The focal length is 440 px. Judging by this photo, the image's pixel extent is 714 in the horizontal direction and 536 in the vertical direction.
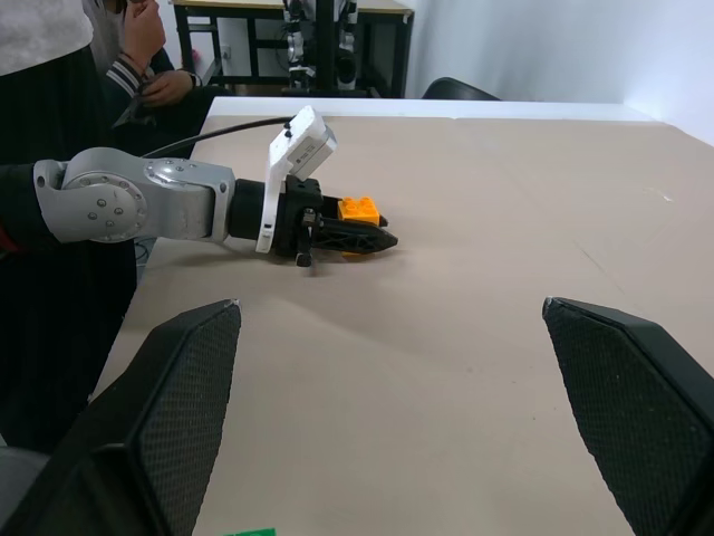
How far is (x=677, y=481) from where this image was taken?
62 mm

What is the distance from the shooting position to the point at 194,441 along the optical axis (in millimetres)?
71

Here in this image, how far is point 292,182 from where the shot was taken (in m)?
0.345

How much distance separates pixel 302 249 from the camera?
0.350 meters

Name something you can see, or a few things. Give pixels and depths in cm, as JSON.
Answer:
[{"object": "seated person", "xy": [171, 87], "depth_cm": 98.7}]

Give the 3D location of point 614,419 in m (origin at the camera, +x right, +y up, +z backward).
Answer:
(0.046, -0.027, -0.076)

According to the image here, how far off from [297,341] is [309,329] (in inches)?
0.52

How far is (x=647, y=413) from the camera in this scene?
0.068 m

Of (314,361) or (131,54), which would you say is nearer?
(314,361)

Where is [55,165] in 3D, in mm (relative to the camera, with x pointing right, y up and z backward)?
(-199, 68, -293)

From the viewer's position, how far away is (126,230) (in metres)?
0.308

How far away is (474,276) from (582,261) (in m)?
0.113

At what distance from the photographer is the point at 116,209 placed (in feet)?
0.973

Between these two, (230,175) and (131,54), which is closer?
(230,175)

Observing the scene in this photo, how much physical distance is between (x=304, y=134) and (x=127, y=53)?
2.720 feet

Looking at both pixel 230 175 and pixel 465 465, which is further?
pixel 230 175

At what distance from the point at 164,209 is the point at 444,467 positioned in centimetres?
24.9

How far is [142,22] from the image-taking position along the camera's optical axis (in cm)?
92.2
